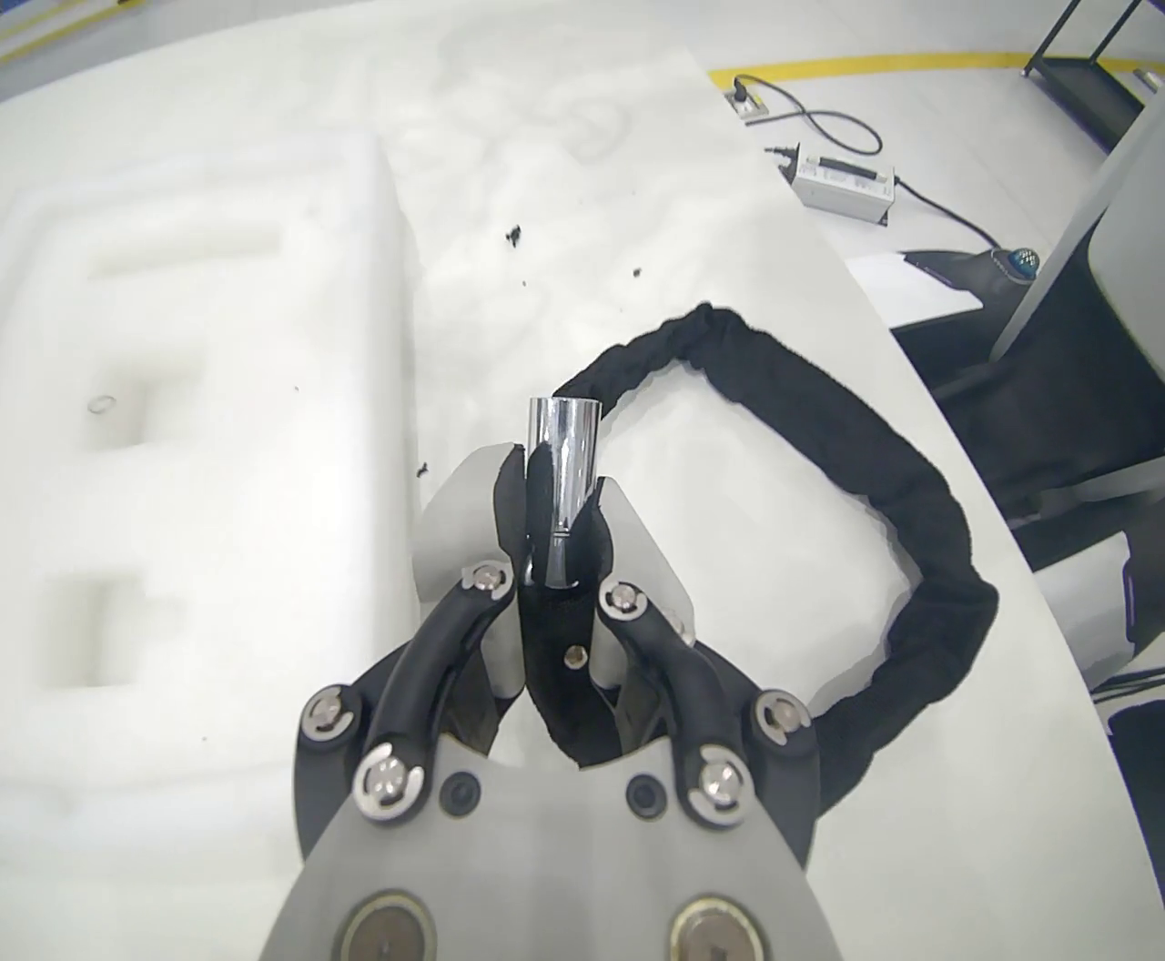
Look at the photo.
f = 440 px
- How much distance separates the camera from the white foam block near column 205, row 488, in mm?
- 158 millimeters
